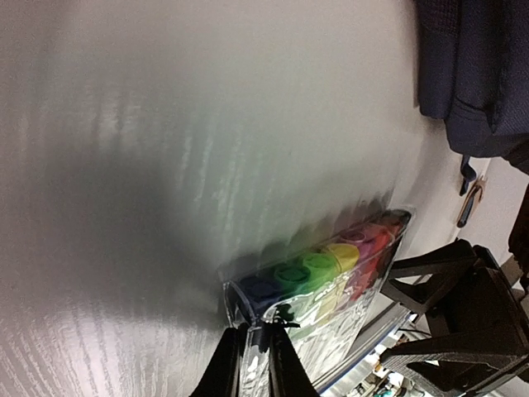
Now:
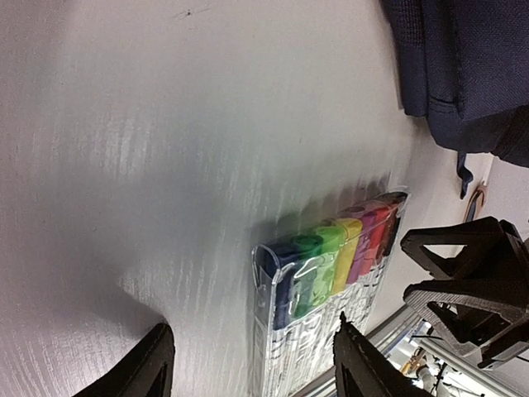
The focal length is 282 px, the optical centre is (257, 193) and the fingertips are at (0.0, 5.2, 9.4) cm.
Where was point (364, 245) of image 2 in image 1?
[357, 275]
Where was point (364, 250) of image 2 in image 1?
[357, 278]
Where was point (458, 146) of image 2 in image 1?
[473, 152]
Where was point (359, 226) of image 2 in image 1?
[354, 257]
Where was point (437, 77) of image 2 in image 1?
[469, 77]
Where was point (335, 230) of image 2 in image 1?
[327, 264]
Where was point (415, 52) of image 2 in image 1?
[444, 41]
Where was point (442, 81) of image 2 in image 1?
[475, 83]
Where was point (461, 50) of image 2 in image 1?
[511, 50]
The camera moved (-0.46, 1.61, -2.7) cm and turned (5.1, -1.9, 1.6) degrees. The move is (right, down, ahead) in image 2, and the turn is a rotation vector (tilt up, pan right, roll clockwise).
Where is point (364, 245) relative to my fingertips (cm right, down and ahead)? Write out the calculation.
Same point in image 1: (357, 275)
Lens distortion: small
Corrected for the turn = (357, 275) rotated by (-5.1, 1.9, -1.6) degrees = (374, 301)
Parallax in y = 301 - 245 = 56 px
Pixels from centre = 301 - 193 = 108 px
Depth = (focal length × move down - pixels from centre × move ahead) / parallax = (282 × 1.61 - 108 × (-2.7)) / 56 = (454.02 - (-291.6)) / 56 = 745.62 / 56 = 13.3 cm
Right of the camera ≈ 5.4 cm
Down from the camera ≈ 2.6 cm
From the fingertips = (right, down, depth) - fingertips = (5.4, 2.6, 13.3) - (0.0, 5.2, 9.4) = (5.4, -2.6, 3.9) cm
Between the fingers? no
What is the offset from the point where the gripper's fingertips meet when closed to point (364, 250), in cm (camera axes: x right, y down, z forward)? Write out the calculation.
Same point in image 1: (357, 278)
Lens distortion: small
Corrected for the turn = (357, 278) rotated by (-5.1, 1.9, -1.6) degrees = (374, 304)
Parallax in y = 304 - 250 = 54 px
Pixels from centre = 304 - 193 = 111 px
Depth = (focal length × move down - pixels from centre × move ahead) / parallax = (282 × 1.61 - 111 × (-2.7)) / 54 = (454.02 - (-299.7)) / 54 = 753.72 / 54 = 14.0 cm
Right of the camera ≈ 5.6 cm
Down from the camera ≈ 3.0 cm
From the fingertips = (right, down, depth) - fingertips = (5.6, 3.0, 14.0) - (0.0, 5.2, 9.4) = (5.6, -2.2, 4.6) cm
Between the fingers? no
